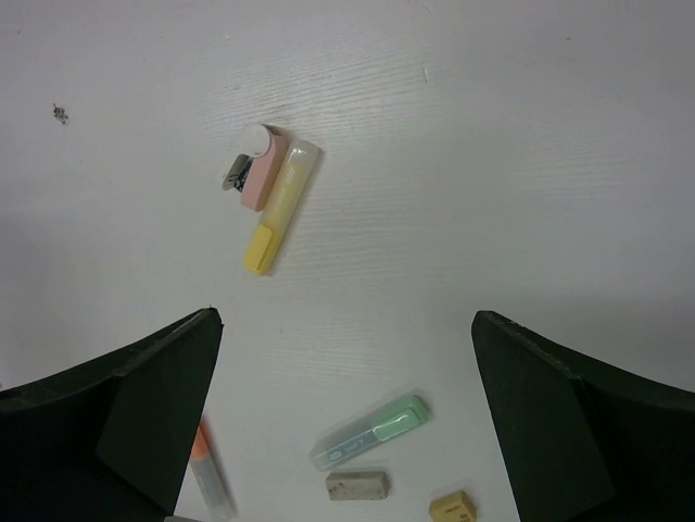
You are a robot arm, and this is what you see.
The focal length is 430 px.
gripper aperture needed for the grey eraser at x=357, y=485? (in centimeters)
Approximately 2.4cm

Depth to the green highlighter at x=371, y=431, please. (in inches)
Approximately 13.8in

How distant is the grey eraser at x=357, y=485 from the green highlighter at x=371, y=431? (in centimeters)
Approximately 5.9cm

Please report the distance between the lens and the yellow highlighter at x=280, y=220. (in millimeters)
Approximately 344mm

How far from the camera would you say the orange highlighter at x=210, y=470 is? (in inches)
Approximately 16.7in

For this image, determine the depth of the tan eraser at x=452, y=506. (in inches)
Approximately 13.6in

